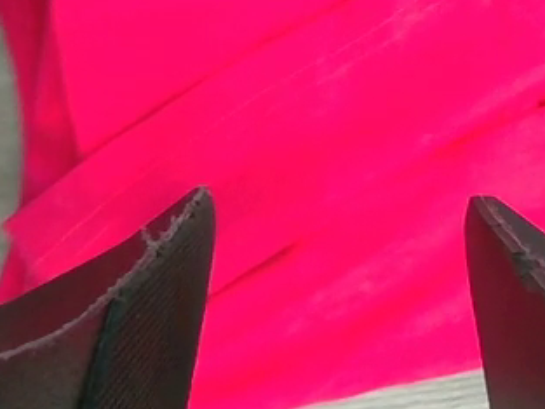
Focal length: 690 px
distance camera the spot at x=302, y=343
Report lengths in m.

Estimated at 0.248 m.

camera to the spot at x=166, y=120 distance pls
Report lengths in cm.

Close to 22.9 cm.

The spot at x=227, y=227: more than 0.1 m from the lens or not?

yes

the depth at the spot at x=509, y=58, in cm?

Roughly 27.3 cm from the viewpoint.

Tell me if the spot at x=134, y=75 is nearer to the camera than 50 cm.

yes

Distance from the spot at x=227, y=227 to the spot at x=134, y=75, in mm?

It's about 59 mm.

